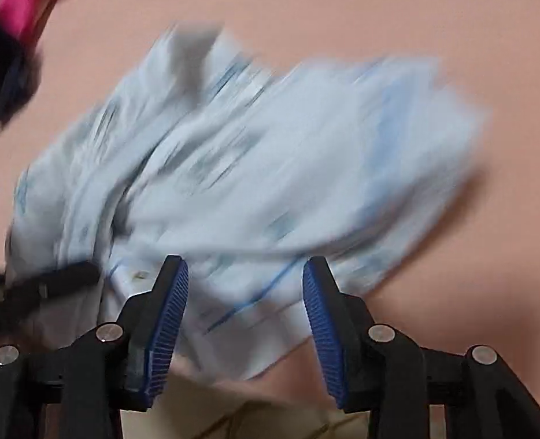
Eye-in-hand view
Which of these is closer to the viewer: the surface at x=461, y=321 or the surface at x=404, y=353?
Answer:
The surface at x=404, y=353.
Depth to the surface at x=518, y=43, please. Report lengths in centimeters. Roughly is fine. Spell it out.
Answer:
Fifteen centimetres.
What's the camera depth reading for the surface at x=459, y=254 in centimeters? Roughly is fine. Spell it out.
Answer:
Fifteen centimetres.
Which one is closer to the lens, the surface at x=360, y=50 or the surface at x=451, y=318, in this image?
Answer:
The surface at x=451, y=318.
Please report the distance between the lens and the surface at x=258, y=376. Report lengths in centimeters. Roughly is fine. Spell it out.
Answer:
Seventeen centimetres.
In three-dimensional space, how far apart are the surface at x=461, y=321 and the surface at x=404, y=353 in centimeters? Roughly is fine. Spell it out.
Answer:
Ten centimetres.
